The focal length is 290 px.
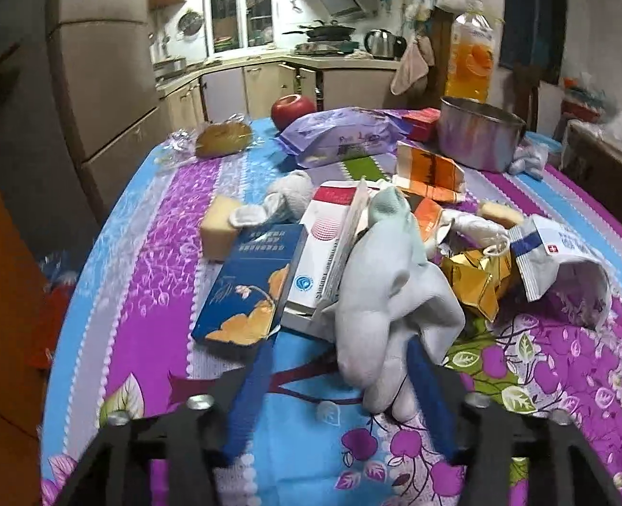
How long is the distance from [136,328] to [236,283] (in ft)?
0.328

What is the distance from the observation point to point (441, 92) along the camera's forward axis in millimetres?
1220

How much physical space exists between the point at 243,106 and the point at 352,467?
118.21 inches

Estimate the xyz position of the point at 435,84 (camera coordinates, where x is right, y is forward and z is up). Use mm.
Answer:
(600, 1212, 873)

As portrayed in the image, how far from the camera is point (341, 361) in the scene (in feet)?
0.366

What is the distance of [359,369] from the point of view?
0.108 meters

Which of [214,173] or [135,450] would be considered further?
[214,173]

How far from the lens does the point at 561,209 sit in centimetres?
30.0

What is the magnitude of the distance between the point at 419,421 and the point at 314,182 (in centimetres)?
28.2

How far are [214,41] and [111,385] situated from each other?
137.82 inches

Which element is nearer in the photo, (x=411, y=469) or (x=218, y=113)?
(x=411, y=469)

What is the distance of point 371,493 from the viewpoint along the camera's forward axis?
11.1cm

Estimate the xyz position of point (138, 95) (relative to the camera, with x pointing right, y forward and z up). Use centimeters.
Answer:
(-55.9, 71.4, 50.6)

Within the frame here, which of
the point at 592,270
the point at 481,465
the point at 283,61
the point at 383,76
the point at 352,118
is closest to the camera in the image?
the point at 481,465

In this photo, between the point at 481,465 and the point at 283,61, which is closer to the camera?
the point at 481,465

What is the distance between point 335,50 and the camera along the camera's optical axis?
1.669 m

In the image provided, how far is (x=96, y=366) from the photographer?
0.568 feet

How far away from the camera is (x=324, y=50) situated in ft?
5.515

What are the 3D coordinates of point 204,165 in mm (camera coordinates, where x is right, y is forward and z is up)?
(-164, 416, 135)

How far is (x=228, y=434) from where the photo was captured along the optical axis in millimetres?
65

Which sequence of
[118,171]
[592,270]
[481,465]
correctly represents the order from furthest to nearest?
[118,171] > [592,270] > [481,465]

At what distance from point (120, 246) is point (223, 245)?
0.507 feet

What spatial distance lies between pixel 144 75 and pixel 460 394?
1114 mm
